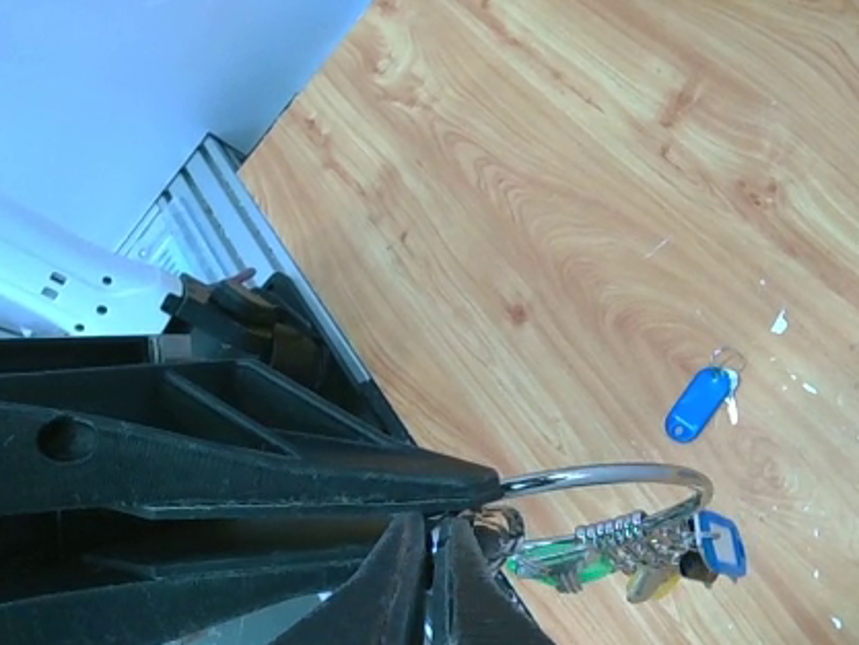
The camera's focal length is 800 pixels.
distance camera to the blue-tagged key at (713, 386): 46.5 cm
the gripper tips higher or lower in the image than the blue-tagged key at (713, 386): lower
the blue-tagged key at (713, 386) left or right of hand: right
